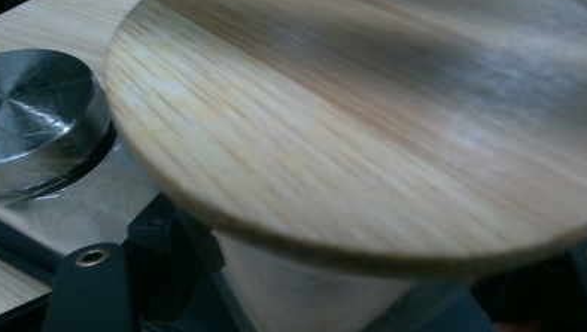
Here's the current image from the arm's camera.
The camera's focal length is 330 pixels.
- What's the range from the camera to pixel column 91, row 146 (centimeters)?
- Around 11.4 cm.
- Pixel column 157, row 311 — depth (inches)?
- Around 3.0 in.
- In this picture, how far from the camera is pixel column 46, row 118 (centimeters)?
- Around 10.5 cm.
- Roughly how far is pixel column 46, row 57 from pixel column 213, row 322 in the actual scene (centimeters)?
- Around 13.9 cm.
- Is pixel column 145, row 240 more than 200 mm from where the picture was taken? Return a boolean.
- False
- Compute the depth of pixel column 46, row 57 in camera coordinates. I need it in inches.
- Around 4.7 in.
